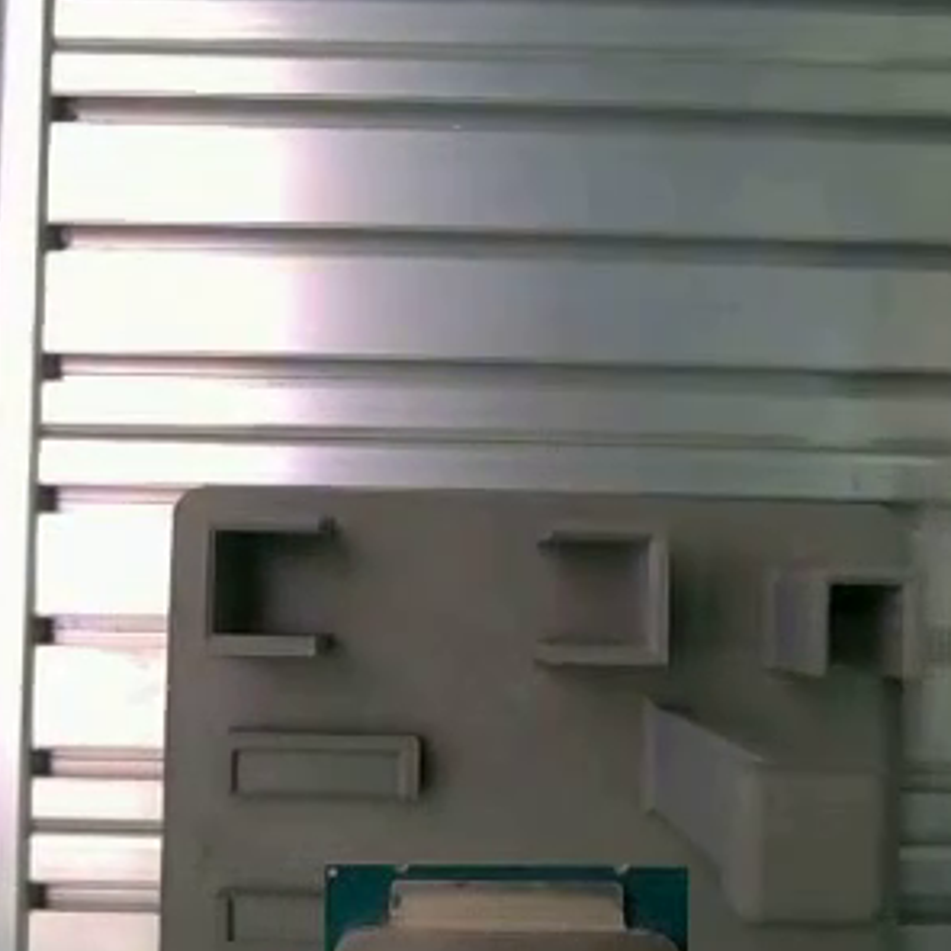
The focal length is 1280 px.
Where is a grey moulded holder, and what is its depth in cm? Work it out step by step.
Location: (830, 618)
Opposite edges: (762, 619), (920, 625)
Apparent size = √((920 − 762)² + (625 − 619)²) = 158 px
True size ≈ 4.7 cm
Distance from the camera = focal length × true size ÷ apparent size = 1280 × 4.7 ÷ 158 = 38.1 cm
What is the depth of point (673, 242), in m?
0.389
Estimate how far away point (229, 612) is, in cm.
35.8
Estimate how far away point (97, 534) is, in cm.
38.6
